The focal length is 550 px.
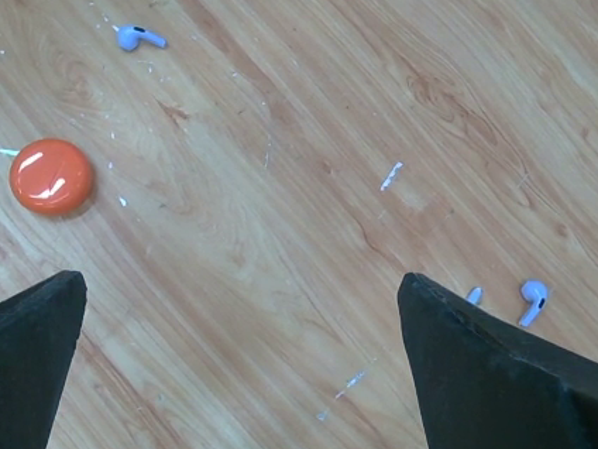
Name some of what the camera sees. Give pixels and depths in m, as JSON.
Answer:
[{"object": "wooden counter", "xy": [409, 64], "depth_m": 0.419}]

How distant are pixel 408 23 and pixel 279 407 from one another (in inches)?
11.73

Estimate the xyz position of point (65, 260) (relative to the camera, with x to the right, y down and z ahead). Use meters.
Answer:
(-0.148, 0.023, 0.340)

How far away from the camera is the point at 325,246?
1.237 feet

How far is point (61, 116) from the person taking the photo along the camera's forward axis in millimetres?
357

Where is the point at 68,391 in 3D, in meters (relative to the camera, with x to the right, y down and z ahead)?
(-0.140, 0.102, 0.325)

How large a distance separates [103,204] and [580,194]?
34.9cm

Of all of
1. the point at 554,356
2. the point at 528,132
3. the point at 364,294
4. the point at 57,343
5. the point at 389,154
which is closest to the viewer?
the point at 554,356

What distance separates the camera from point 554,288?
0.406 meters

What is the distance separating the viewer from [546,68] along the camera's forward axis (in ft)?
1.455

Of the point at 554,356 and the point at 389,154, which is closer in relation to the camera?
the point at 554,356

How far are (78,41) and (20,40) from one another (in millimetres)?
39

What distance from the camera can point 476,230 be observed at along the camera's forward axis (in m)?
0.403

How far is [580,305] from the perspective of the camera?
16.05 inches

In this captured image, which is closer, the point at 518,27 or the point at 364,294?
the point at 364,294

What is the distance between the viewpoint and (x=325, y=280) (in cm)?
37.2

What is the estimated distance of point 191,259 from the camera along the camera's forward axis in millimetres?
356

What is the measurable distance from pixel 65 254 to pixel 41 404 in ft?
0.787
